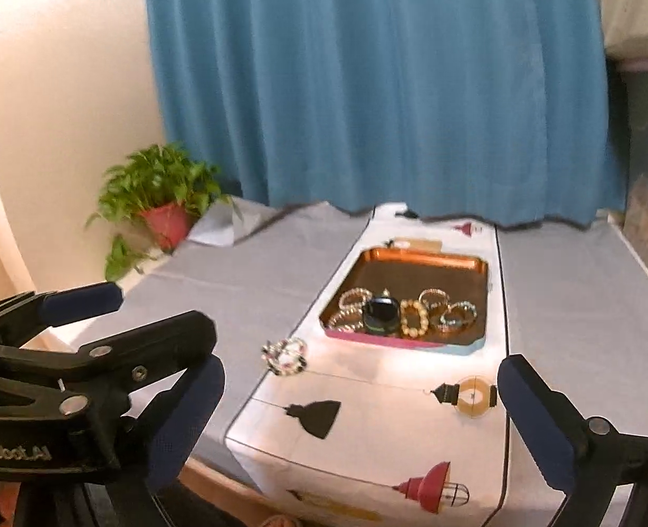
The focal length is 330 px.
From the camera's point of view, which is nearer: the spot at pixel (x=518, y=124) or the spot at pixel (x=254, y=58)? Answer: the spot at pixel (x=518, y=124)
Quick one: depth of the spot at pixel (x=610, y=405)? Answer: 251 mm
Guess how far the spot at pixel (x=312, y=57) is from the lens. Answer: 716 mm
Check which of the spot at pixel (x=466, y=139) and the spot at pixel (x=490, y=276) is farther from the camera. Answer: the spot at pixel (x=466, y=139)
Looking at this photo, what's the depth of the spot at pixel (x=402, y=6)? Answer: 517 mm
what is distance between the spot at pixel (x=610, y=405) and the spot at pixel (x=254, y=58) Answer: 995 mm
